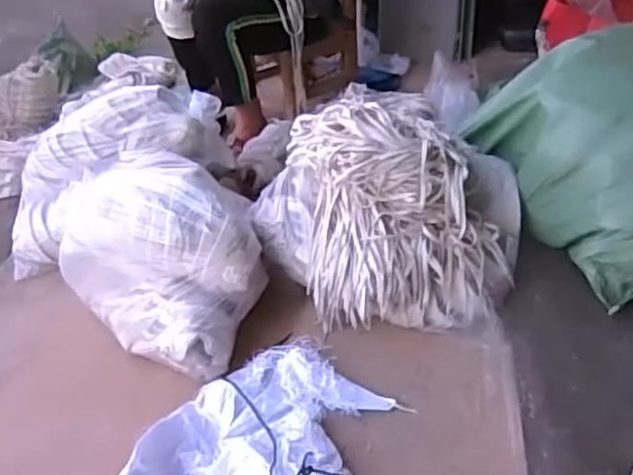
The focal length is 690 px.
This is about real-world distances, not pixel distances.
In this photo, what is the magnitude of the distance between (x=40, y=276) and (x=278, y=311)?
0.632 m

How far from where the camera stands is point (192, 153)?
168.1 centimetres

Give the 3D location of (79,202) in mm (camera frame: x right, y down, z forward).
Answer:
(-505, -73, 1464)

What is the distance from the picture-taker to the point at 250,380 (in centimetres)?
123.3

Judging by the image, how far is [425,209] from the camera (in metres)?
1.334

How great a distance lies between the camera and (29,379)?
53.09 inches

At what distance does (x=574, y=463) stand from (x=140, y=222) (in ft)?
2.853

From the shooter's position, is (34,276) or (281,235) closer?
(281,235)

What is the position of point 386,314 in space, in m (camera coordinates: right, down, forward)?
(0.132, 0.146, 1.295)

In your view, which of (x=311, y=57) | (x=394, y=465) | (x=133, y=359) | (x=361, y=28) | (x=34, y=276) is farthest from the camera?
(x=361, y=28)

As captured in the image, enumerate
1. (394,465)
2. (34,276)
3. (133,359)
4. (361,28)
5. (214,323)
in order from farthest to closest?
1. (361,28)
2. (34,276)
3. (133,359)
4. (214,323)
5. (394,465)

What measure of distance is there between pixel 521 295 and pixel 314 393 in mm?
504

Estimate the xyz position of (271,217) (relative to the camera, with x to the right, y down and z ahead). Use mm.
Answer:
(-91, -41, 1406)

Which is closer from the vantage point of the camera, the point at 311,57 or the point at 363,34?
the point at 311,57

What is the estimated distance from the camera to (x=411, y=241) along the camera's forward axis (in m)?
1.306

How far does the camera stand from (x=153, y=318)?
1315mm

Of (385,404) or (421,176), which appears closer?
(385,404)

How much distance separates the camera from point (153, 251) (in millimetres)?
1309

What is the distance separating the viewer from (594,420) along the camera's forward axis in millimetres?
1148

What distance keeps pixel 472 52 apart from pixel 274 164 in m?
1.289

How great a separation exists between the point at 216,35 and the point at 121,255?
0.855 metres

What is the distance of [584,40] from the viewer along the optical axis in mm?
1540

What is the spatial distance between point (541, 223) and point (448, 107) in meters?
0.750
